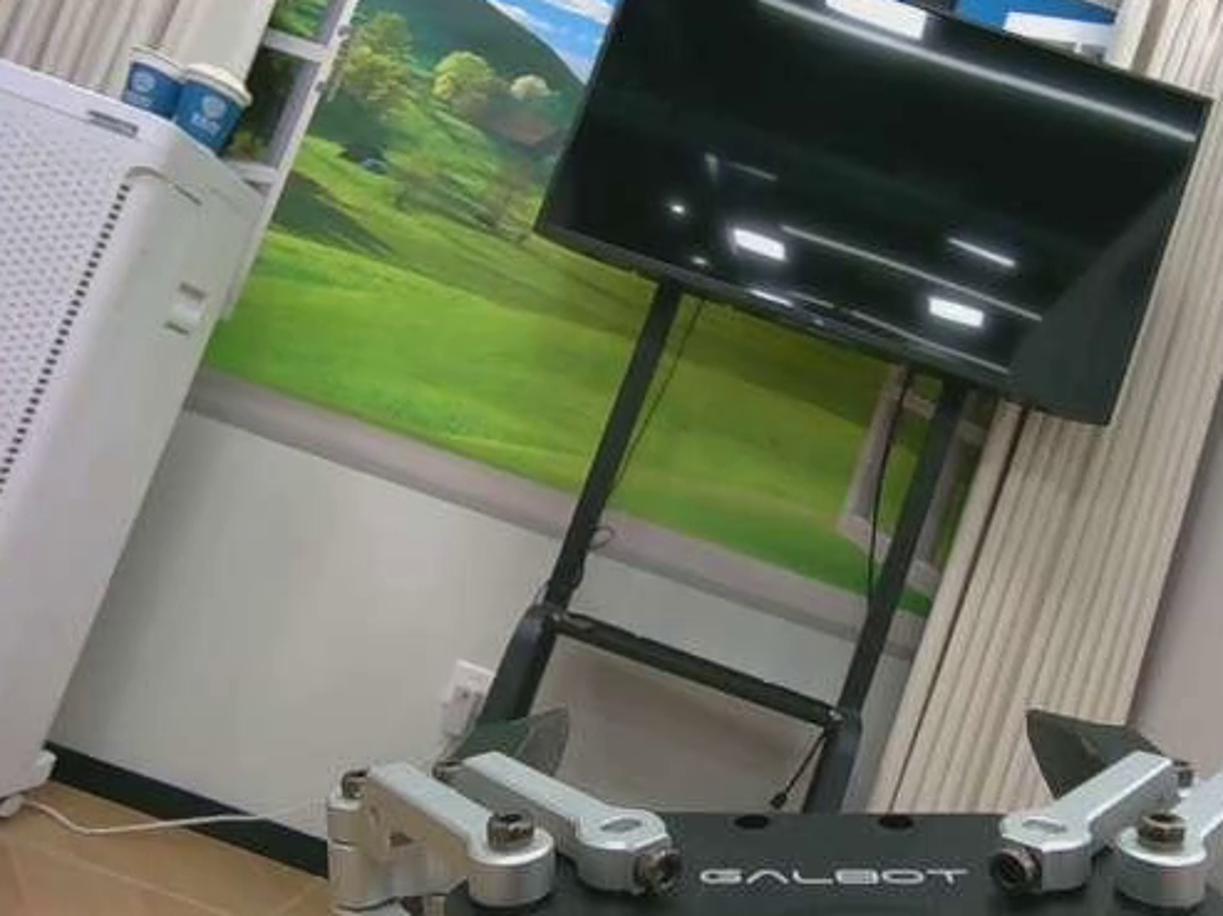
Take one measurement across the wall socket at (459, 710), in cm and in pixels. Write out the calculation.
Actual span ≈ 13.6 cm
Edges: (448, 741), (476, 666)
Span in pixels = √((476 − 448)² + (741 − 666)²) = 80 px
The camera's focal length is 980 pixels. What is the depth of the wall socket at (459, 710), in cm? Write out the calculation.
Distance from the camera = focal length × actual span ÷ span in pixels = 980 × 13.6 ÷ 80 = 166.6 cm
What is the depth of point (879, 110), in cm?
155.6
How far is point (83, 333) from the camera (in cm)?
128.9
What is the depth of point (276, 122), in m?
1.794
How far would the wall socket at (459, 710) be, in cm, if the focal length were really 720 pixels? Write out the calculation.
Distance from the camera = focal length × actual span ÷ span in pixels = 720 × 13.6 ÷ 80 = 122.4 cm
